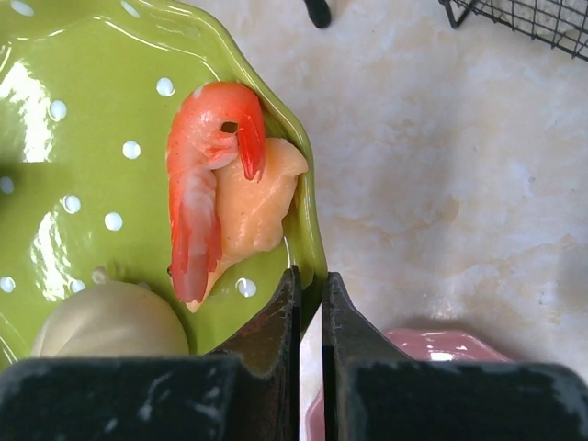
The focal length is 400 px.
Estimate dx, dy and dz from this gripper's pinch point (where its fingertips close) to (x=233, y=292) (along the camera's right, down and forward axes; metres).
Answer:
(-0.031, 0.007, 0.010)

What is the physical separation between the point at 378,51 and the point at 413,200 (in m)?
0.127

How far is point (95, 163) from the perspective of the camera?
0.165 metres

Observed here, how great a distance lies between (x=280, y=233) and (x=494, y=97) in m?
0.221

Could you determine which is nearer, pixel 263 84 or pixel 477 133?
pixel 263 84

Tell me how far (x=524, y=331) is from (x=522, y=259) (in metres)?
0.048

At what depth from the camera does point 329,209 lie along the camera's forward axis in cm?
33.6

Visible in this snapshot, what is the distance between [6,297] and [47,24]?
11.8cm

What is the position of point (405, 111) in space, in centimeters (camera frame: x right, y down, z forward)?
(8.8, -8.6, 30.7)

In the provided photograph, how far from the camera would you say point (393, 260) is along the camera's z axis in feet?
0.999

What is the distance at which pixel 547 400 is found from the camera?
31 millimetres

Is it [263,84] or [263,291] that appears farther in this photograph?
[263,291]

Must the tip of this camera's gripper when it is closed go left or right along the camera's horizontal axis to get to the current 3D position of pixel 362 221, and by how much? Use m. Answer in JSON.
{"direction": "right", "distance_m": 0.048}

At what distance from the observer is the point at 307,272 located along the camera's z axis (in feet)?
0.453

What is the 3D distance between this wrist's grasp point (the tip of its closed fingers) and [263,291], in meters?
0.022

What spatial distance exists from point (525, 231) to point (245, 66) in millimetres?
222

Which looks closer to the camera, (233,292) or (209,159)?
(209,159)

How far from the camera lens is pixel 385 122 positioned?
0.315 metres

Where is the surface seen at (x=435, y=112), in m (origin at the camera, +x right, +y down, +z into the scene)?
(0.107, -0.082, 0.295)

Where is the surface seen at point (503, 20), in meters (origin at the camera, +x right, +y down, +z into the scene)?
(0.151, -0.144, 0.273)

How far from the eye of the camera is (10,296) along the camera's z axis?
18.6 centimetres

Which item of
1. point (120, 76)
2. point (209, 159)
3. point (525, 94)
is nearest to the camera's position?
point (209, 159)

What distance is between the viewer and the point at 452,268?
0.281 metres

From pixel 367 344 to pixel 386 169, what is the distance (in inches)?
9.78

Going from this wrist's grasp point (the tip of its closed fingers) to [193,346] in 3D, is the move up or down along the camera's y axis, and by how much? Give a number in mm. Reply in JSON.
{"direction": "down", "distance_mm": 31}

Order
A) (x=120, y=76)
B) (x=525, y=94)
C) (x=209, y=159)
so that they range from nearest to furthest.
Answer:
(x=209, y=159) → (x=120, y=76) → (x=525, y=94)

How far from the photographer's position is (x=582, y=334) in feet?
0.778
